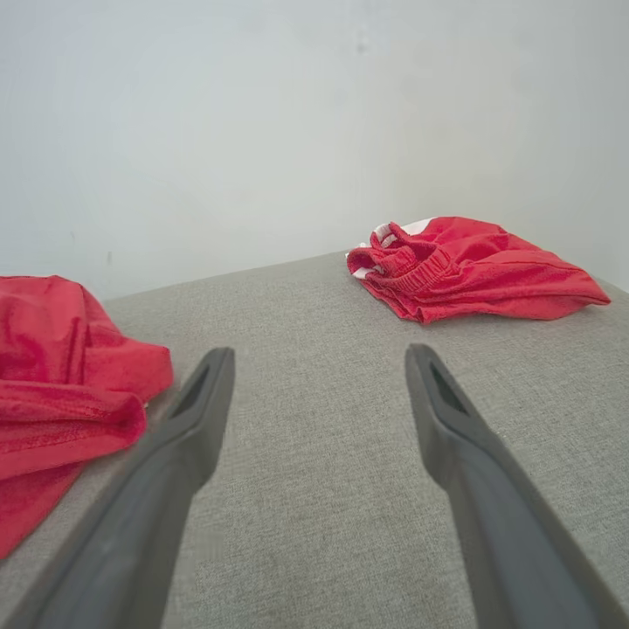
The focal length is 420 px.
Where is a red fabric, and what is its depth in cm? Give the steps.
Pixel: (460, 269)
Opposite edges: (351, 272), (574, 266)
Size in pixels = sqrt((574 - 351)^2 + (272 - 266)^2) = 223 px
Real size ≈ 18.0 cm
Depth = focal length * real size / size in pixels = 420 * 18.0 / 223 = 33.9 cm
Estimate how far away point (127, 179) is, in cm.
54.0
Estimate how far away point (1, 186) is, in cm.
51.1
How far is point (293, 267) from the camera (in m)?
0.46
